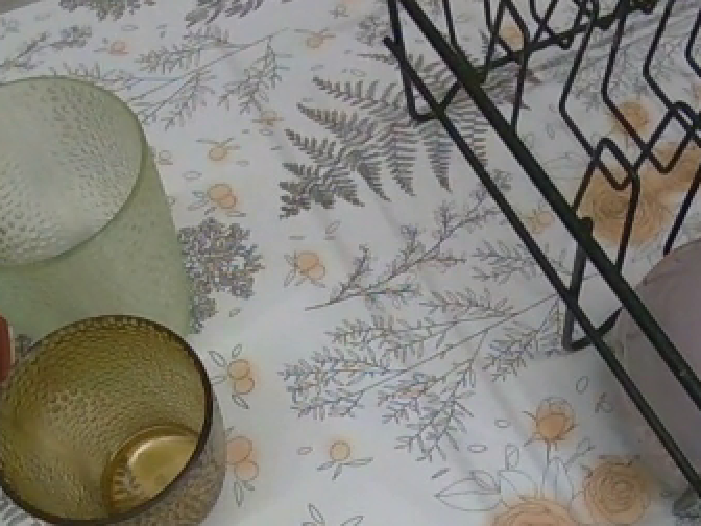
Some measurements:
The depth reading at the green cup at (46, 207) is 13 in.
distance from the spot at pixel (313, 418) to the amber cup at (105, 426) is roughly 3 in
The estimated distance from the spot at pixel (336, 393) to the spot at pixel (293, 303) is 2 in.
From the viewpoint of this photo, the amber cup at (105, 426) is 13 in away.
